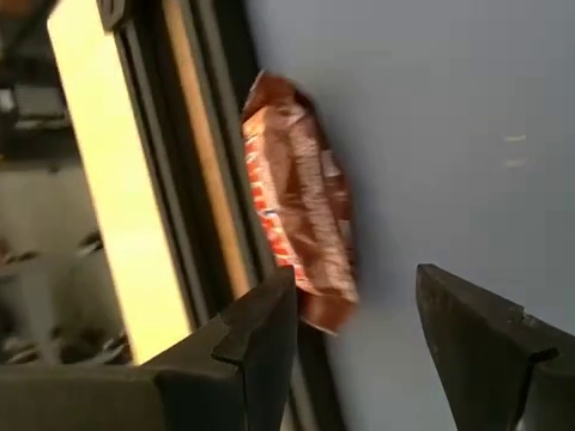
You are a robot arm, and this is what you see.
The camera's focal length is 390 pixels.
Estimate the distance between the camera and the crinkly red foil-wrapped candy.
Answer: 5.3 in
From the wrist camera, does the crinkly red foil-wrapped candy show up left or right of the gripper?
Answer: left
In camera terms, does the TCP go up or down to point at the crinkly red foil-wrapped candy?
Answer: up
